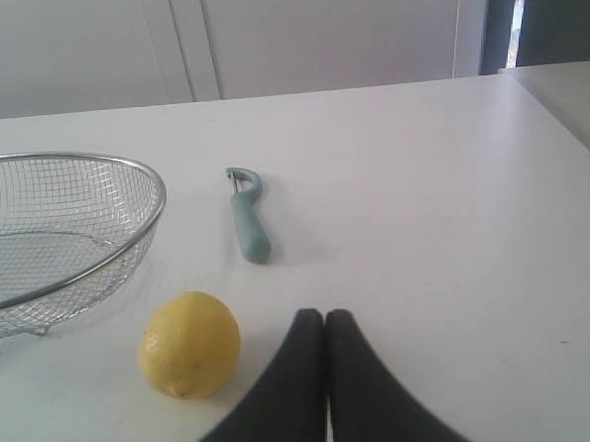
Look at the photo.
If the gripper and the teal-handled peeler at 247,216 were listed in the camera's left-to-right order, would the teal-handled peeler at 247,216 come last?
No
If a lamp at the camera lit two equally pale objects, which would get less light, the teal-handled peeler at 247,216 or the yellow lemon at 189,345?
The teal-handled peeler
